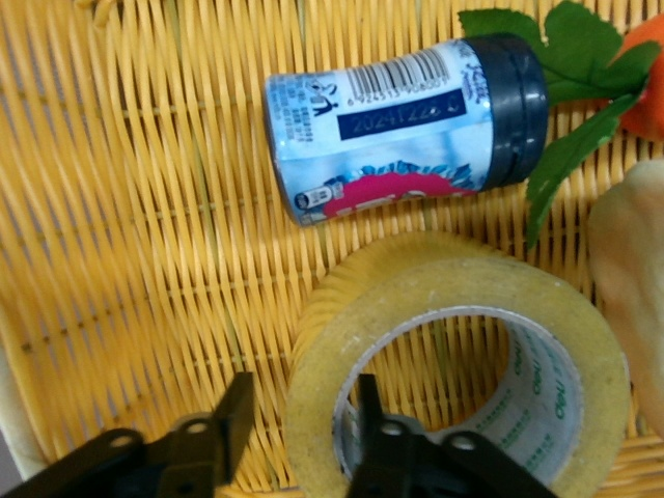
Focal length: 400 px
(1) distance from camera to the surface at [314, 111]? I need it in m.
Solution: 0.112 m
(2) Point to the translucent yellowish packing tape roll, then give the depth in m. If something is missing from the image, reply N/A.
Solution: [467, 301], 0.118 m
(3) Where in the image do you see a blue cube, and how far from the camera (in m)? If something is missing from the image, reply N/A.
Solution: N/A
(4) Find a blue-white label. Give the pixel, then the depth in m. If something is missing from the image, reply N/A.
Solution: [405, 125], 0.112 m
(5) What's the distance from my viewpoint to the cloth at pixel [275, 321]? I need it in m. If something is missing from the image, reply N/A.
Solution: N/A
